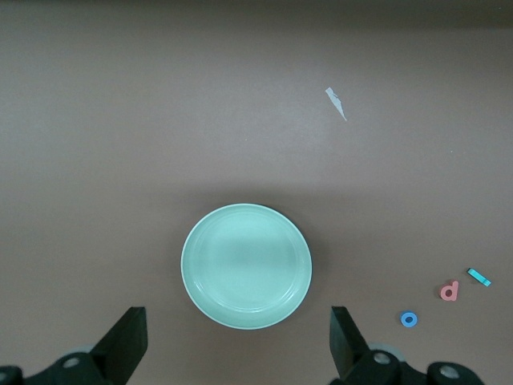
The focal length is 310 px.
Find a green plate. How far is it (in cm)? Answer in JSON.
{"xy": [246, 260], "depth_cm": 48.9}
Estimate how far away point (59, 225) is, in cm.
50.3
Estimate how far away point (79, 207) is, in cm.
49.7
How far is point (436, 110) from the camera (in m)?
0.446
